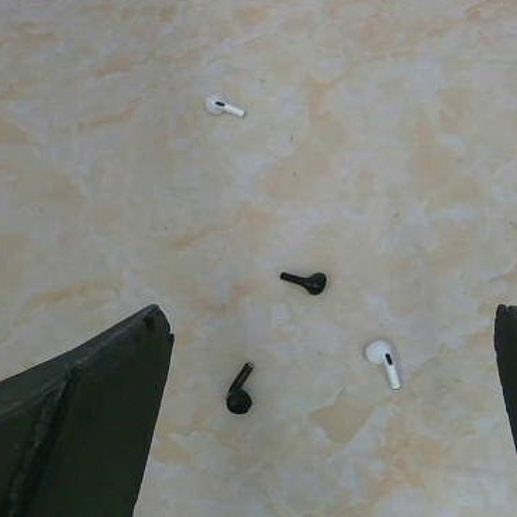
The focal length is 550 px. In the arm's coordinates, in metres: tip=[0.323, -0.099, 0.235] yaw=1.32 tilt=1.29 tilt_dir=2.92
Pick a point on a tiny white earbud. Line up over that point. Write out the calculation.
Tiny white earbud: at (214, 104)
Spot straight below the gripper: (372, 419)
Error right in the image ~ -0.116 m
Error up in the image ~ 0.235 m
Image right, in the arm's axes = (cos(yaw), sin(yaw)) = (cos(1.32), sin(1.32)) = (0.248, 0.969)
Image up, in the arm's axes = (-sin(yaw), cos(yaw)) = (-0.969, 0.248)
Move = error right * image right + error up * image up = -0.116 * (0.248, 0.969) + 0.235 * (-0.969, 0.248) = (-0.256, -0.054) m
New position = tip + move = (0.323, -0.099) + (-0.256, -0.054) = (0.067, -0.153) m
Length of the move = sqrt((-0.256)**2 + (-0.054)**2) = 0.262 m
Lined up already (within 0.02 m)? 0.262 >= 0.02, so no
